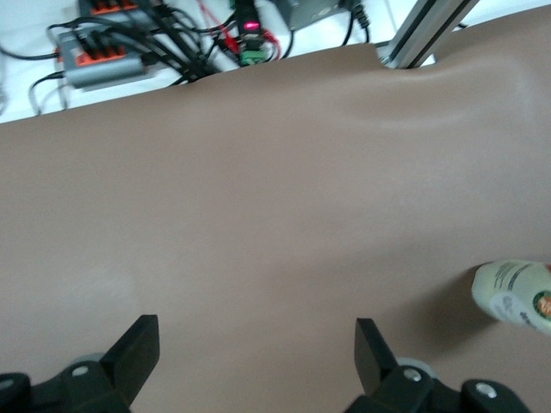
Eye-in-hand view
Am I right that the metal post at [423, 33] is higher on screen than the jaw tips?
Yes

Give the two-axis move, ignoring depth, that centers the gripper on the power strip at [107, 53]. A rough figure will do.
Left by 21 centimeters; up by 24 centimeters

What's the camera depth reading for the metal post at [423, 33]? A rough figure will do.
37 centimeters

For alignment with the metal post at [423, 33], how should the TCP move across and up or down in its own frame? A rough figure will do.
Right by 17 centimeters; up by 24 centimeters

